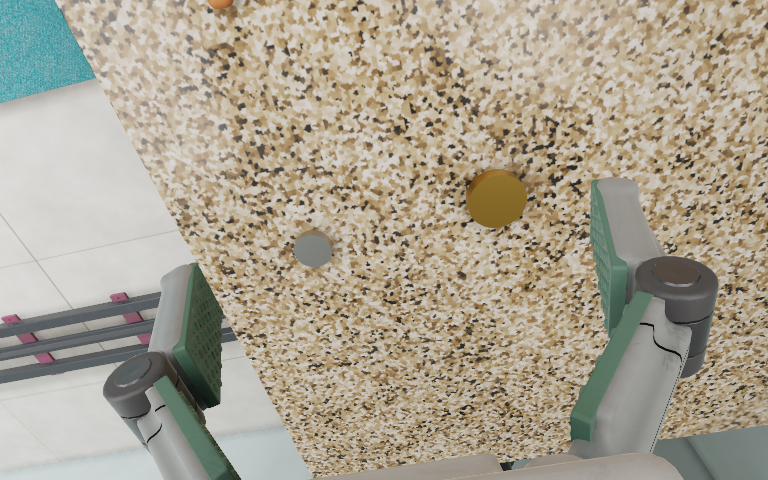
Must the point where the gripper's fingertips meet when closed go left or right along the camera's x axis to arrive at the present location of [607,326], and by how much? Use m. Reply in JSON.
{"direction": "right", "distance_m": 0.057}

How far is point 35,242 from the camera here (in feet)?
4.862

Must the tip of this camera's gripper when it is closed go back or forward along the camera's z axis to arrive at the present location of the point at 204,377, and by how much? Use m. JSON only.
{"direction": "back", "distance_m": 0.035}

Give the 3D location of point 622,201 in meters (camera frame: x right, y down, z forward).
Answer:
(0.070, -0.011, 0.128)

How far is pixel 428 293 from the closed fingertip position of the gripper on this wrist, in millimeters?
305

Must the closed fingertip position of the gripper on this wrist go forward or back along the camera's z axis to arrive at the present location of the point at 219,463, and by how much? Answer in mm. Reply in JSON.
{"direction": "back", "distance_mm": 75}

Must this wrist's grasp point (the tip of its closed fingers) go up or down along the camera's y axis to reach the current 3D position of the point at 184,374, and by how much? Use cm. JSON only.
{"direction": "down", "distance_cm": 3.4}

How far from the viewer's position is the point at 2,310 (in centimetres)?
163.0

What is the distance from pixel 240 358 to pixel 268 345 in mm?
1405

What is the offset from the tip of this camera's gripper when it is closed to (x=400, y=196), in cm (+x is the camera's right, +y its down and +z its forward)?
(1.2, -4.3, 24.0)

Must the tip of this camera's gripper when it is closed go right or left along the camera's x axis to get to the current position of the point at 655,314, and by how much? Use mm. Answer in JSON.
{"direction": "right", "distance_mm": 53}

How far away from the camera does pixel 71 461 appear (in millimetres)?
2092

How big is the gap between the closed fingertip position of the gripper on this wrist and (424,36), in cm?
23.5

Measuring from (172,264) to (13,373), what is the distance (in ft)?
2.913

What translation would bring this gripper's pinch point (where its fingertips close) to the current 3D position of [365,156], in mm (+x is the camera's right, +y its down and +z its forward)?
(-19, -76, 220)

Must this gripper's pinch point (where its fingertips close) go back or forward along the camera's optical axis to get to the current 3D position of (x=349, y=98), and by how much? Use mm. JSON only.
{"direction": "forward", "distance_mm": 195}

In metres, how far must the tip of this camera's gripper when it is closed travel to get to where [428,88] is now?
0.231

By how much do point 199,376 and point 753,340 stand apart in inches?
23.81

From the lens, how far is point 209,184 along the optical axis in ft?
1.280

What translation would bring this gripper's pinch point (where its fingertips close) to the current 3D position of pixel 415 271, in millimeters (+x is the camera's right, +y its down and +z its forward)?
(29, 28, 283)
